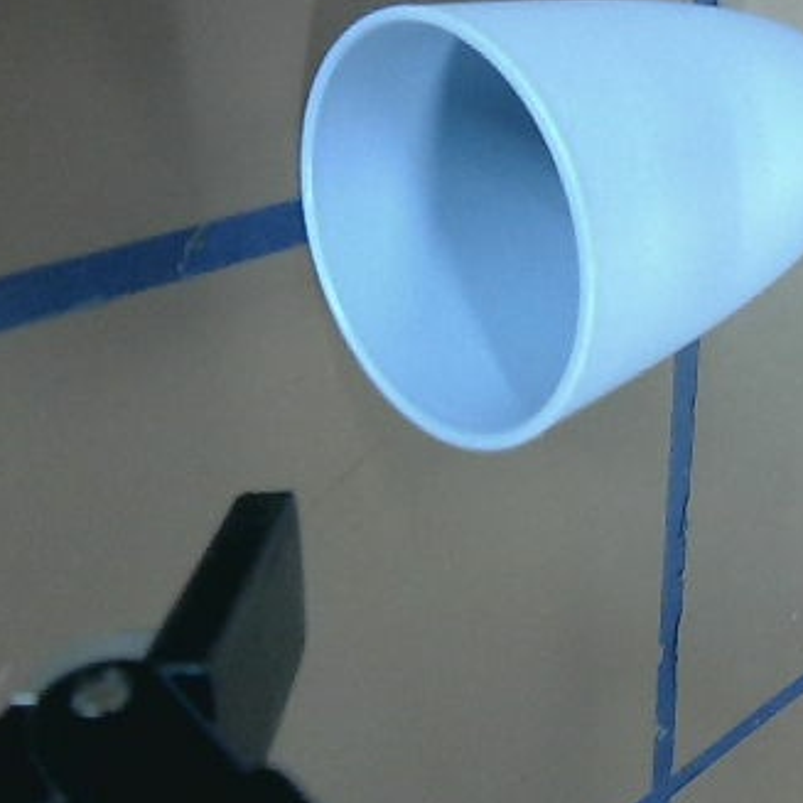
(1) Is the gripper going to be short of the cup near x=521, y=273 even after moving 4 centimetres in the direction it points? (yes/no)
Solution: Yes.
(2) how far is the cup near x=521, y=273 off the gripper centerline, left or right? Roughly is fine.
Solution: 2 centimetres to the left or so.
